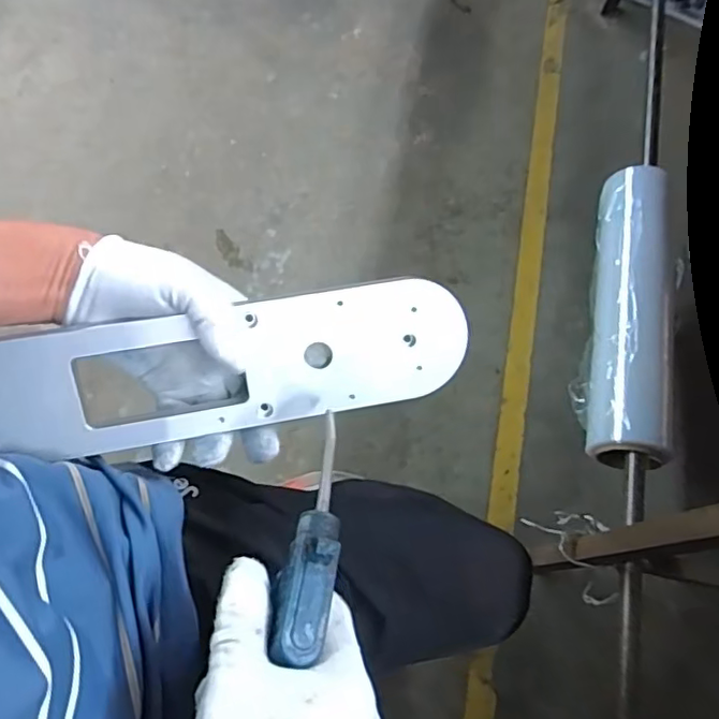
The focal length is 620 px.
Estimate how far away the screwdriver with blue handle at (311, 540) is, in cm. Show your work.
Edges: (334, 413), (288, 668)
True size ≈ 12.1 cm
Size in pixels = √((334 − 288)² + (668 − 413)²) = 259 px
Distance = focal length × true size / size in pixels = 620 × 12.1 / 259 = 29.0 cm
